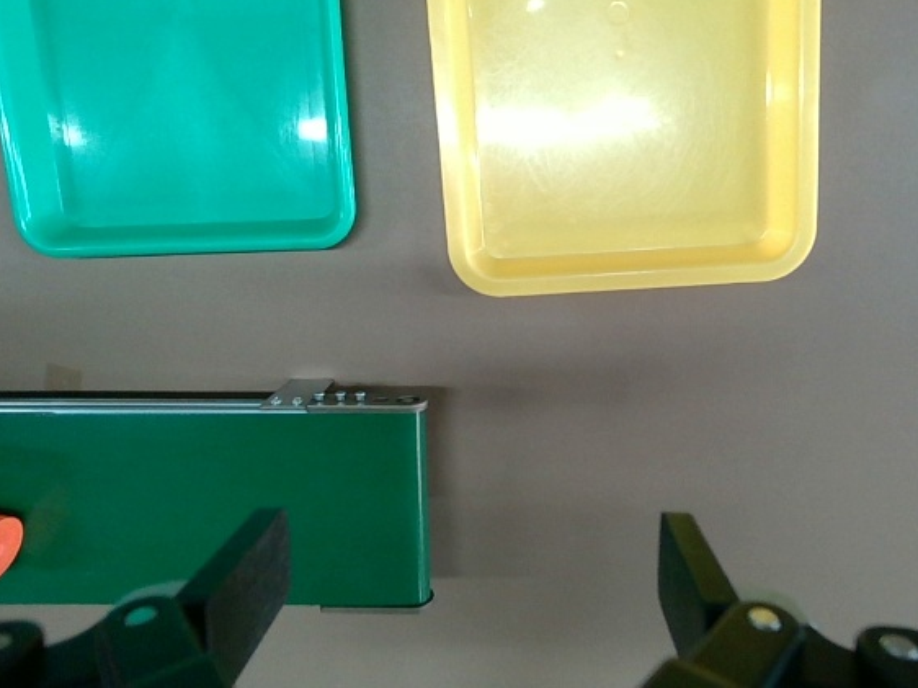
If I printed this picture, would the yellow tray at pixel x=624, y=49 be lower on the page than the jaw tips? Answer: no
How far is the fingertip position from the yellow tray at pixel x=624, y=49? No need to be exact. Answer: 385 mm
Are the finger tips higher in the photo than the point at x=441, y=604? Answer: yes
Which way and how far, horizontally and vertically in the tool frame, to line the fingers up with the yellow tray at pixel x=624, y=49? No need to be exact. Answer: right: 88 mm, then up: 204 mm
